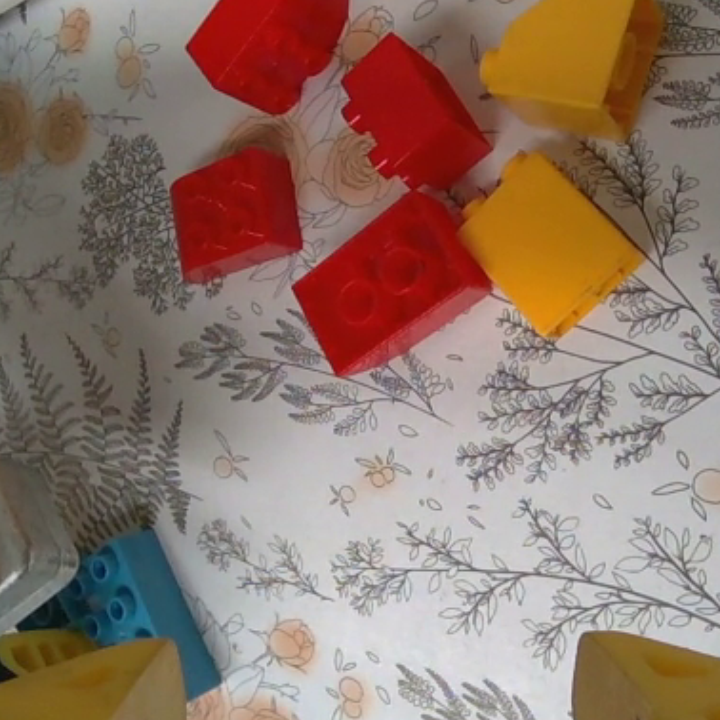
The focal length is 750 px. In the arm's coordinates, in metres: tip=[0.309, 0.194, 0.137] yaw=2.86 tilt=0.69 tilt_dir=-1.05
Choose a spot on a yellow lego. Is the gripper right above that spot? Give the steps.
Yellow lego: at (568, 67)
Going straight down, the gripper lands at: (608, 522)
Error right in the image ≈ 0.003 m
Error up in the image ≈ 0.110 m
Image right, in the arm's axes = (cos(yaw), sin(yaw)) = (cos(2.86), sin(2.86)) = (-0.961, 0.278)
Image up, in the arm's axes = (-sin(yaw), cos(yaw)) = (-0.278, -0.961)
Move = error right × image right + error up × image up = 0.003 × (-0.961, 0.278) + 0.110 × (-0.278, -0.961) = (-0.033, -0.105) m
Goal = tip + move = (0.309, 0.194) + (-0.033, -0.105) = (0.276, 0.089) m
Length of the move = √((-0.033)² + (-0.105)²) = 0.110 m
Lined up (within 0.02 m)? 0.110 ≥ 0.02, so no
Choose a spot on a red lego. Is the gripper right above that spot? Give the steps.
Red lego: at (404, 277)
Going straight down, the gripper lands at: (608, 522)
Error right in the image ≈ -0.047 m
Error up in the image ≈ 0.068 m
Image right, in the arm's axes = (cos(yaw), sin(yaw)) = (cos(2.86), sin(2.86)) = (-0.961, 0.278)
Image up, in the arm's axes = (-sin(yaw), cos(yaw)) = (-0.278, -0.961)
Move = error right × image right + error up × image up = -0.047 × (-0.961, 0.278) + 0.068 × (-0.278, -0.961) = (0.026, -0.078) m
Goal = tip + move = (0.309, 0.194) + (0.026, -0.078) = (0.335, 0.116) m
Length of the move = √(0.026² + (-0.078)²) = 0.082 m
Lined up (within 0.02 m)? 0.082 ≥ 0.02, so no
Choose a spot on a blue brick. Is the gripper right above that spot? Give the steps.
Blue brick: at (124, 595)
Going straight down, the gripper lands at: (608, 522)
Error right in the image ≈ -0.166 m
Error up in the image ≈ -0.034 m
Image right, in the arm's axes = (cos(yaw), sin(yaw)) = (cos(2.86), sin(2.86)) = (-0.961, 0.278)
Image up, in the arm's axes = (-sin(yaw), cos(yaw)) = (-0.278, -0.961)
Move = error right × image right + error up × image up = -0.166 × (-0.961, 0.278) + (-0.034) × (-0.278, -0.961) = (0.169, -0.013) m
Goal = tip + move = (0.309, 0.194) + (0.169, -0.013) = (0.478, 0.181) m
Length of the move = √(0.169² + (-0.013)²) = 0.169 m
Lined up (within 0.02 m)? 0.169 ≥ 0.02, so no
